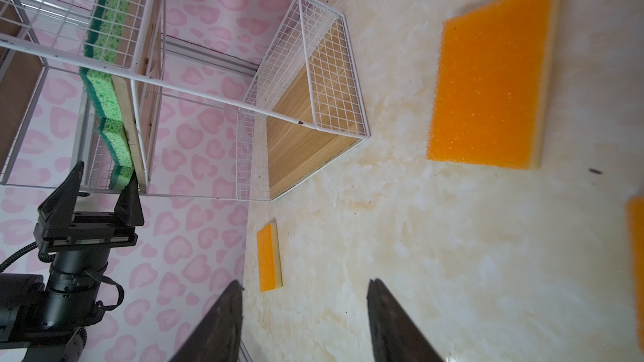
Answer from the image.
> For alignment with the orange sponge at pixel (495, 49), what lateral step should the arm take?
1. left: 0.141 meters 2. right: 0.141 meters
2
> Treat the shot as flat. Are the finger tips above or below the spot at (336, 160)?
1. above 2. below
2
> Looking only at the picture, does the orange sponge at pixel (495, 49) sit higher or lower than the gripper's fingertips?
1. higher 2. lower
1
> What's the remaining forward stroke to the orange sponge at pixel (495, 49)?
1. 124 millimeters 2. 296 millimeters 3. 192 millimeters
1
